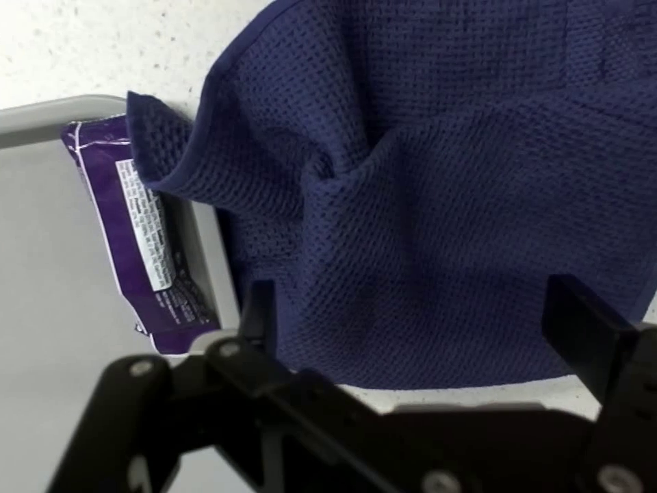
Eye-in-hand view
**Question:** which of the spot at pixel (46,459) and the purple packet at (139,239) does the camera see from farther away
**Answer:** the spot at pixel (46,459)

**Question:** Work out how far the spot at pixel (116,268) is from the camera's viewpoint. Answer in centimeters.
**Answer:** 26.3 cm

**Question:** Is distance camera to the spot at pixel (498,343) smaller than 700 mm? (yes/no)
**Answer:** yes

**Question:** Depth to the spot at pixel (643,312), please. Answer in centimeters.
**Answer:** 26.4 cm

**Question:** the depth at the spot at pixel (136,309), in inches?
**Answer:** 10.9 in

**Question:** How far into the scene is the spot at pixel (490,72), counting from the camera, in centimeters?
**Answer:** 25.2 cm

